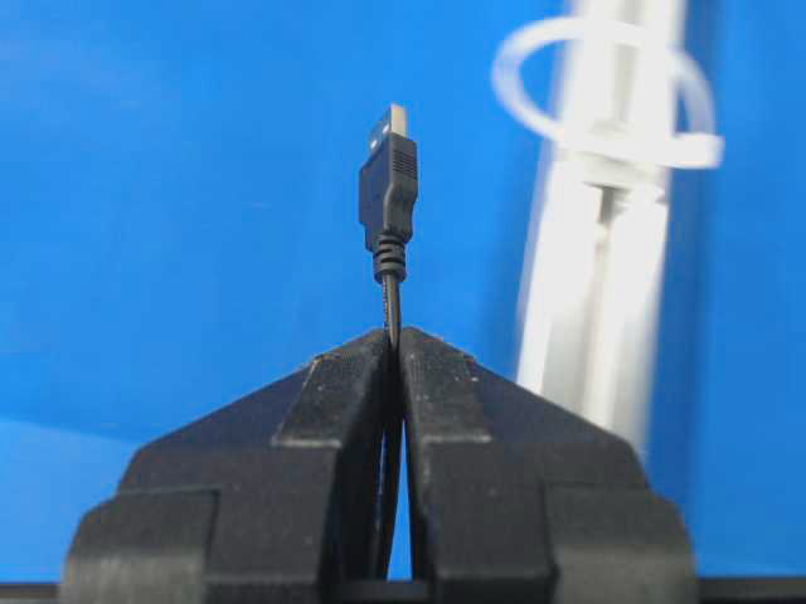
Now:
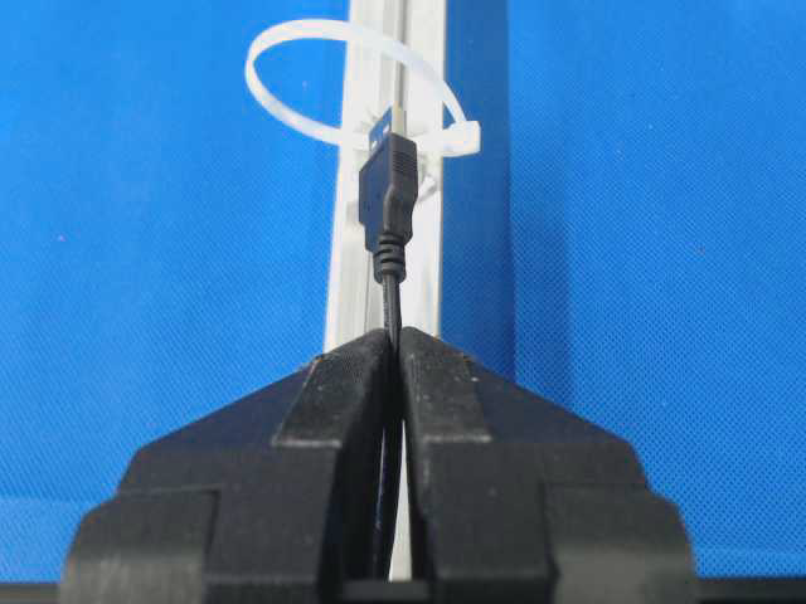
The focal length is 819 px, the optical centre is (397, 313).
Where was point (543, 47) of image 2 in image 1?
[752, 63]
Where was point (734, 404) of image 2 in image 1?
out of view
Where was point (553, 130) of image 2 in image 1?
[759, 150]
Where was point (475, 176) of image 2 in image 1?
[676, 189]
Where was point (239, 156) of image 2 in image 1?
[438, 143]
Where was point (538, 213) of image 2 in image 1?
[739, 234]
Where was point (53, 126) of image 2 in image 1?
[256, 94]
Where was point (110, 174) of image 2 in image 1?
[309, 148]
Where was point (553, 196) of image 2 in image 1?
[756, 219]
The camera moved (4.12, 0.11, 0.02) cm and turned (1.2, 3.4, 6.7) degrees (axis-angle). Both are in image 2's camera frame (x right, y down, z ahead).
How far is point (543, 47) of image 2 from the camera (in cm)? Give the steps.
Match in image 1: (752, 63)
Lens distortion: small
Corrected for the turn = (752, 63) rotated by (-1.2, -3.4, -6.7) degrees = (664, 51)
Disparity in x = 664 - 543 = 121 px
Pixels from centre = 664 - 397 = 267 px
Depth = (focal length * move right - pixels from centre * move ahead) / disparity = (819 * 4.12 - 267 * 0.02) / 121 = (3374.28 - 5.34) / 121 = 3368.94 / 121 = 27.8 cm
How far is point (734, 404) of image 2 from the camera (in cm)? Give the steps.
Match in image 1: out of view, so can't triangulate
Depth by eye: about 22.6 cm
